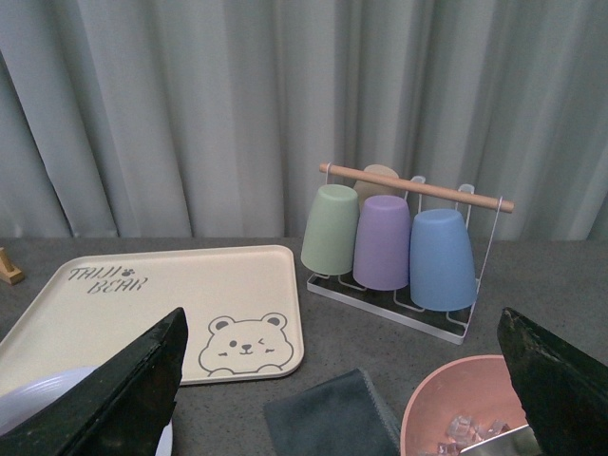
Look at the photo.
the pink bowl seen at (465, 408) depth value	34.4 cm
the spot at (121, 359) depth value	7.8 cm
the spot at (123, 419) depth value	7.1 cm
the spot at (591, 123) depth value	60.9 cm
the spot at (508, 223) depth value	68.9 cm
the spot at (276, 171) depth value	65.4 cm
